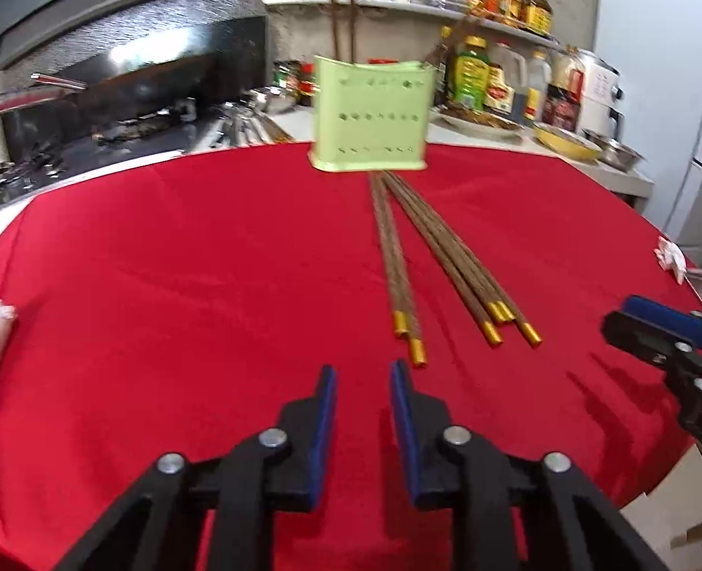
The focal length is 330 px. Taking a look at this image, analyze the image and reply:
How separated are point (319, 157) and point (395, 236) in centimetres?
17.9

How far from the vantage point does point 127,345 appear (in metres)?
0.17

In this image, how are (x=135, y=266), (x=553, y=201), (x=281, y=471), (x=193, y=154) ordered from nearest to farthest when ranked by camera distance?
1. (x=281, y=471)
2. (x=135, y=266)
3. (x=553, y=201)
4. (x=193, y=154)

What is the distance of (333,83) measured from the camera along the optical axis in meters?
0.31

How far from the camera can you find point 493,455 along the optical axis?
0.219 feet

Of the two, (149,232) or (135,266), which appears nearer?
(135,266)

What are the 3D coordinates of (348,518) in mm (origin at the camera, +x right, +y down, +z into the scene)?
(-2, 94, 112)

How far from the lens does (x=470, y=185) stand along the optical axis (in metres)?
0.37

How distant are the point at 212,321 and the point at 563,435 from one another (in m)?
0.21

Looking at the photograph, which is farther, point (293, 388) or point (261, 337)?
point (261, 337)

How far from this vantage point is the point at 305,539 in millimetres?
103

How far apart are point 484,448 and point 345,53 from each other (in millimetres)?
932

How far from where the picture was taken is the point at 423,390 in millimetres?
162

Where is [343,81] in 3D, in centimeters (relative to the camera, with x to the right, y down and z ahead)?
(-0.9, -21.9, 31.0)

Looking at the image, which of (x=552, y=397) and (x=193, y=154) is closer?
(x=552, y=397)

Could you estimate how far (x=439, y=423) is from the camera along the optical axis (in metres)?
0.09

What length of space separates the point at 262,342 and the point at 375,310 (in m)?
0.07

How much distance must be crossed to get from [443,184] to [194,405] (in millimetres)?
338

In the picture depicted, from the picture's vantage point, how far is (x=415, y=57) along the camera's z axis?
0.76 meters

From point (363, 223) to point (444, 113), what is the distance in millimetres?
516

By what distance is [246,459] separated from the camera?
0.222 ft

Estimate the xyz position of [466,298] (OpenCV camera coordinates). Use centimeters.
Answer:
(7.6, 0.8, 21.0)

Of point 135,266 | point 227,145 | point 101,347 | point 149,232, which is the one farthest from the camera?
point 227,145
